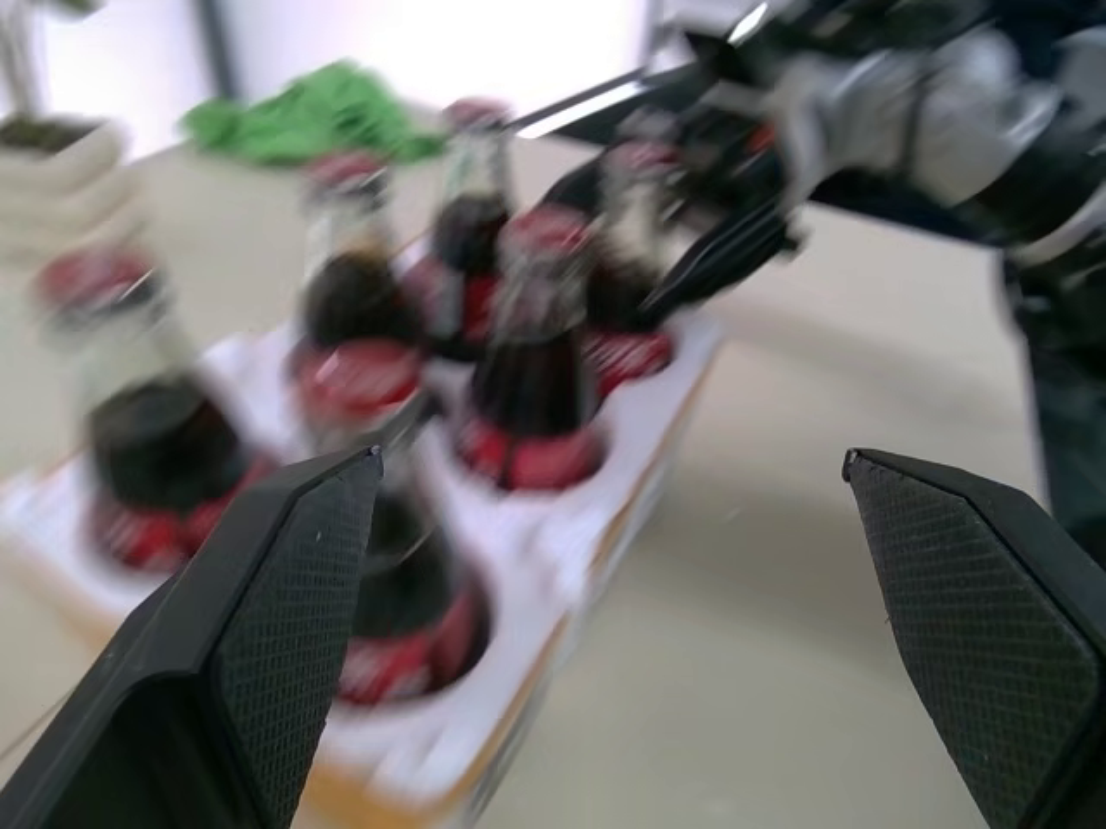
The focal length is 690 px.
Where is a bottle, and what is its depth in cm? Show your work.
Position in the image: (527, 432)
Edges: (530, 211), (530, 489)
Span in the image = 489 - 211 = 278 px
Actual span ≈ 9.8 cm
Depth = focal length × actual span / span in the image = 690 × 9.8 / 278 = 24.3 cm
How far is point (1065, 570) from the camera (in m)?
0.064
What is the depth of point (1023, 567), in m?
0.065
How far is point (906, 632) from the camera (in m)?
0.087
